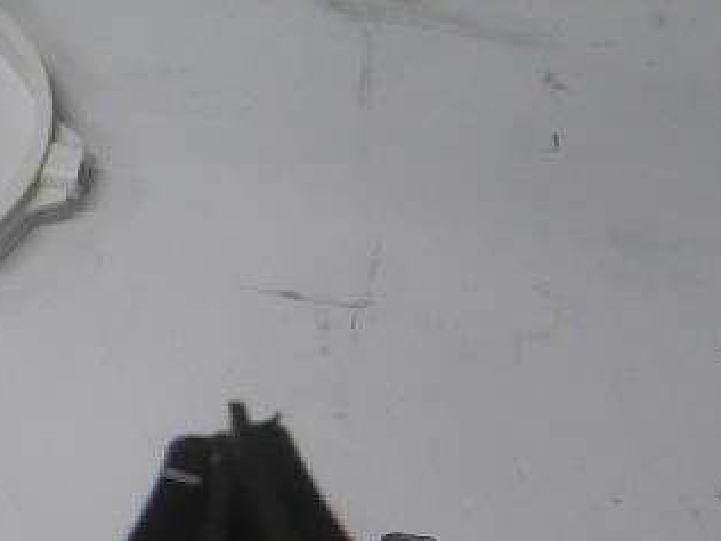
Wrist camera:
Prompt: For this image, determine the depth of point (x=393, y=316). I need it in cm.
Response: Somewhere near 36.7 centimeters.

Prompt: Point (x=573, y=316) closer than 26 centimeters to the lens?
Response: no

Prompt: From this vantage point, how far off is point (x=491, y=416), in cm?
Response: The camera is 35.6 centimeters from point (x=491, y=416).

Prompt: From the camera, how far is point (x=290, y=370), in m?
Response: Looks like 0.354 meters.

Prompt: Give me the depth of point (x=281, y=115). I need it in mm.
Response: The camera is 396 millimeters from point (x=281, y=115).

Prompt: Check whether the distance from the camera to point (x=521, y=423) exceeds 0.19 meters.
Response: yes

